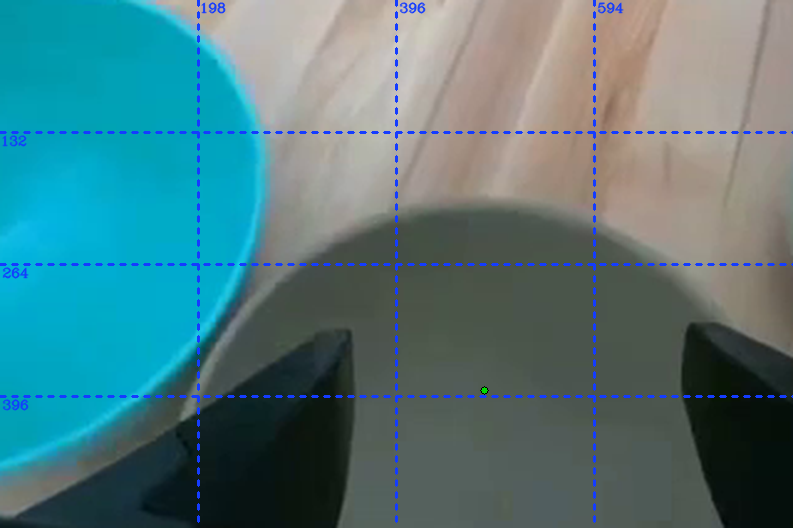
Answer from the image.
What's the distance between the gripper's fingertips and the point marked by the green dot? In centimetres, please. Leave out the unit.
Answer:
15.2
